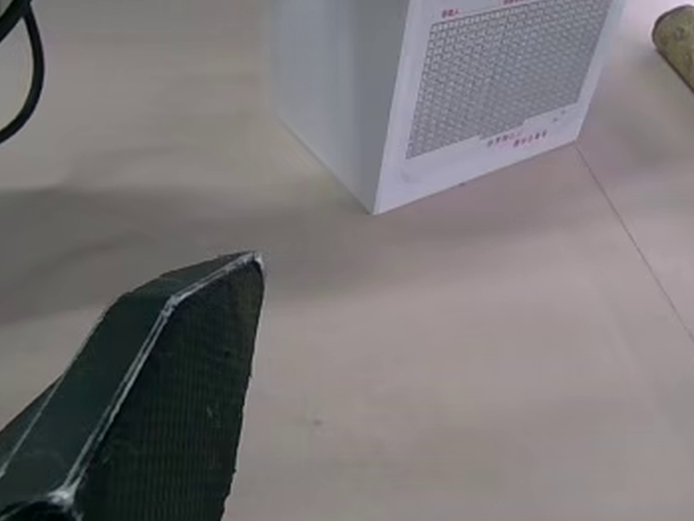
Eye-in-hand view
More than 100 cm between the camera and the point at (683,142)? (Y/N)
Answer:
N
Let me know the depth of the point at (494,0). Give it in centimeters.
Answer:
36.2 cm
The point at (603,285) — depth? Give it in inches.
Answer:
15.3 in
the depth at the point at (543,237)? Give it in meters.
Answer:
0.409 m
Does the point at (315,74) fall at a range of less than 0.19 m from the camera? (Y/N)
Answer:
N
